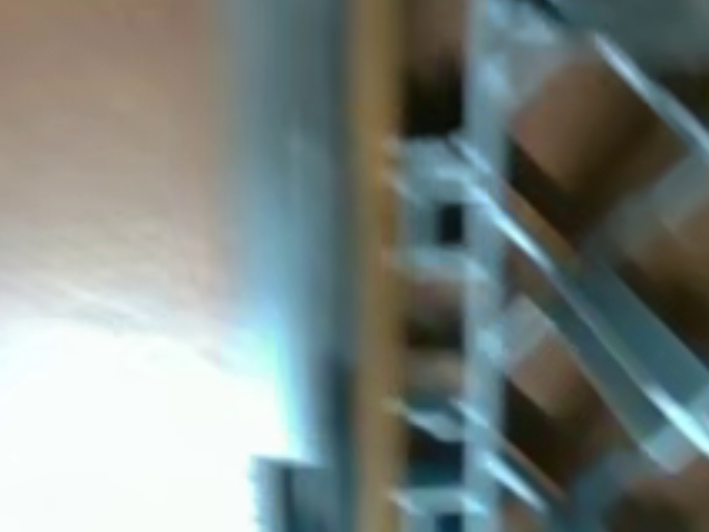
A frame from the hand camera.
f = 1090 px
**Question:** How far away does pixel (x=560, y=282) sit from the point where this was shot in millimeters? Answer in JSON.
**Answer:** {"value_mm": 218}

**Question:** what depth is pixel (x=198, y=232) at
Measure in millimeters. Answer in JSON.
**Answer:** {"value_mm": 229}

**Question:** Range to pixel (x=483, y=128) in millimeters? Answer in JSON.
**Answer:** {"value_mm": 212}

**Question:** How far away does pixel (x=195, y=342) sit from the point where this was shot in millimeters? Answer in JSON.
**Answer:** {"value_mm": 235}

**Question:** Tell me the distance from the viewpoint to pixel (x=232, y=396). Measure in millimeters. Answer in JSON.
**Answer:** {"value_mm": 238}

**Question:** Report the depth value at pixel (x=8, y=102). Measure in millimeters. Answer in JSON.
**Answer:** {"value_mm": 222}

